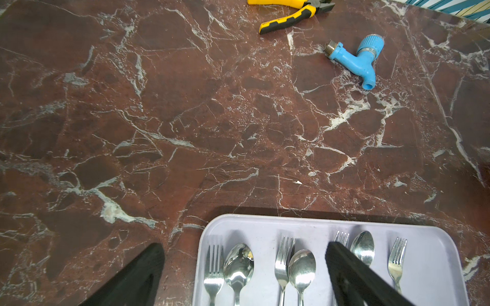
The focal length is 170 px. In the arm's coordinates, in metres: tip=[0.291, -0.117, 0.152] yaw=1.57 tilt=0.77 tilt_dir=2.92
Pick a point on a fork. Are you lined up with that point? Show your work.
Fork: pixel (213, 269)
Going straight down, the gripper lands at: (223, 223)
Offset right in the image ≈ -0.011 m
Offset up in the image ≈ -0.048 m
Image right, in the arm's axes = (cos(yaw), sin(yaw)) = (cos(1.57), sin(1.57)) = (0.001, 1.000)
Image up, in the arm's axes = (-sin(yaw), cos(yaw)) = (-1.000, 0.001)
Move = offset right × image right + offset up × image up = -0.011 × (0.001, 1.000) + (-0.048) × (-1.000, 0.001) = (0.048, -0.011) m
Goal = tip + move = (0.291, -0.117) + (0.048, -0.011) = (0.339, -0.128) m
Distance to move = √(0.048² + (-0.011)²) = 0.049 m
Lined up (within 0.02 m)? 0.049 ≥ 0.02, so no
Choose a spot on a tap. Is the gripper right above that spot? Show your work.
Tap: pixel (358, 64)
Going straight down, the gripper lands at: (223, 223)
Offset right in the image ≈ 0.229 m
Offset up in the image ≈ 0.246 m
Image right, in the arm's axes = (cos(yaw), sin(yaw)) = (cos(1.57), sin(1.57)) = (0.001, 1.000)
Image up, in the arm's axes = (-sin(yaw), cos(yaw)) = (-1.000, 0.001)
Move = offset right × image right + offset up × image up = 0.229 × (0.001, 1.000) + 0.246 × (-1.000, 0.001) = (-0.246, 0.229) m
Goal = tip + move = (0.291, -0.117) + (-0.246, 0.229) = (0.045, 0.112) m
Distance to move = √((-0.246)² + 0.229²) = 0.336 m
Lined up (within 0.02 m)? 0.336 ≥ 0.02, so no
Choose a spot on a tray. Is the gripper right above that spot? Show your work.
Tray: pixel (432, 281)
Going straight down, the gripper lands at: (223, 223)
Offset right in the image ≈ 0.308 m
Offset up in the image ≈ -0.081 m
Image right, in the arm's axes = (cos(yaw), sin(yaw)) = (cos(1.57), sin(1.57)) = (0.001, 1.000)
Image up, in the arm's axes = (-sin(yaw), cos(yaw)) = (-1.000, 0.001)
Move = offset right × image right + offset up × image up = 0.308 × (0.001, 1.000) + (-0.081) × (-1.000, 0.001) = (0.081, 0.308) m
Goal = tip + move = (0.291, -0.117) + (0.081, 0.308) = (0.372, 0.191) m
Distance to move = √(0.081² + 0.308²) = 0.318 m
Lined up (within 0.02 m)? 0.318 ≥ 0.02, so no
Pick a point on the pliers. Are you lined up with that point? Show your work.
Pliers: pixel (281, 22)
Going straight down, the gripper lands at: (223, 223)
Offset right in the image ≈ 0.093 m
Offset up in the image ≈ 0.315 m
Image right, in the arm's axes = (cos(yaw), sin(yaw)) = (cos(1.57), sin(1.57)) = (0.001, 1.000)
Image up, in the arm's axes = (-sin(yaw), cos(yaw)) = (-1.000, 0.001)
Move = offset right × image right + offset up × image up = 0.093 × (0.001, 1.000) + 0.315 × (-1.000, 0.001) = (-0.315, 0.093) m
Goal = tip + move = (0.291, -0.117) + (-0.315, 0.093) = (-0.024, -0.024) m
Distance to move = √((-0.315)² + 0.093²) = 0.328 m
Lined up (within 0.02 m)? 0.328 ≥ 0.02, so no
